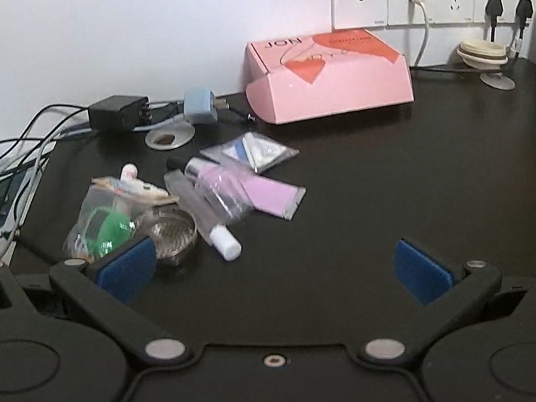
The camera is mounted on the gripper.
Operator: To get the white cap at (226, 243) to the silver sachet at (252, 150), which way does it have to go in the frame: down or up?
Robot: up
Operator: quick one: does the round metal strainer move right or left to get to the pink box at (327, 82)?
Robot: right
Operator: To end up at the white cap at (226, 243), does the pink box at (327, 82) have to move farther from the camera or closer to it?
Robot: closer
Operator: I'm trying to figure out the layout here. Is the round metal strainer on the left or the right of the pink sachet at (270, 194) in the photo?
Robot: left
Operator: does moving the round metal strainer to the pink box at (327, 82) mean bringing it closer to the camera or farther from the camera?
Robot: farther
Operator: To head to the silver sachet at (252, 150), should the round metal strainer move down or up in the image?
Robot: up
